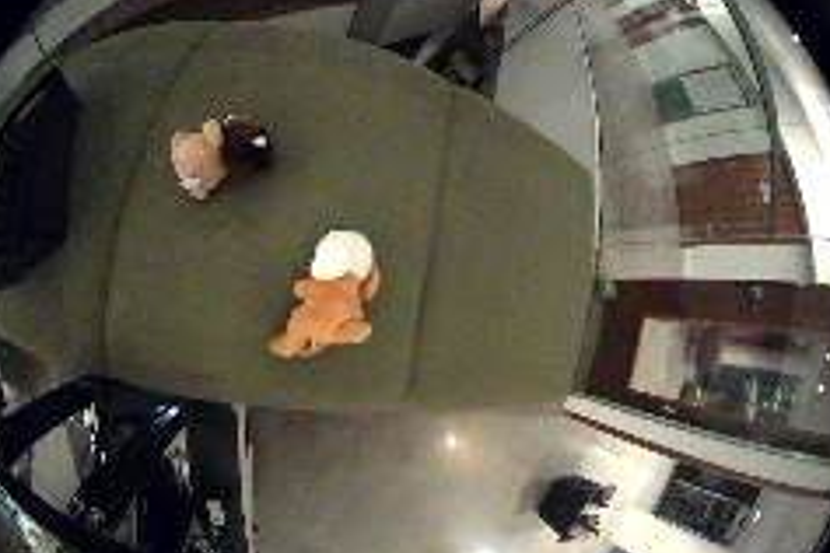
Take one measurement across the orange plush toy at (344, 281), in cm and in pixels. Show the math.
True size ~ 18.2 cm
Edges: (312, 355), (363, 239)
Size in pixels = sqrt((363 - 312)**2 + (355 - 239)**2) = 127 px
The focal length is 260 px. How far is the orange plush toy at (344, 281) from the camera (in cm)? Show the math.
Depth = focal length * true size / size in pixels = 260 * 18.2 / 127 = 37.3 cm
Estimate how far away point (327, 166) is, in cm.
39.9
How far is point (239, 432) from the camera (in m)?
0.47
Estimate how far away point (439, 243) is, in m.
0.49
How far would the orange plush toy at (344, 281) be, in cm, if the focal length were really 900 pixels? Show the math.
Depth = focal length * true size / size in pixels = 900 * 18.2 / 127 = 129.0 cm
